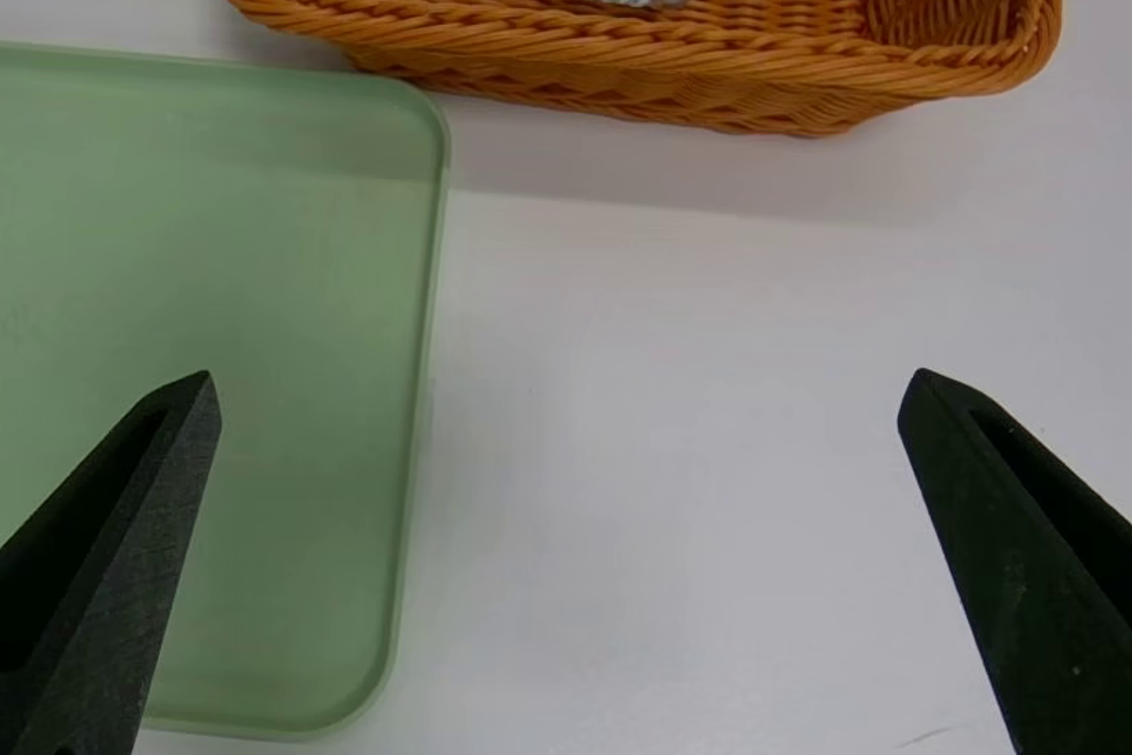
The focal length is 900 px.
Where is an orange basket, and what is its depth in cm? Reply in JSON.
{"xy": [636, 62], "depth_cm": 30.2}
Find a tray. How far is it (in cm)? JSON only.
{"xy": [3, 211], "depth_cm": 37.1}
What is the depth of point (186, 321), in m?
0.361
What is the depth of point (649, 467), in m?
0.352
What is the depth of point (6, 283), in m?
0.364
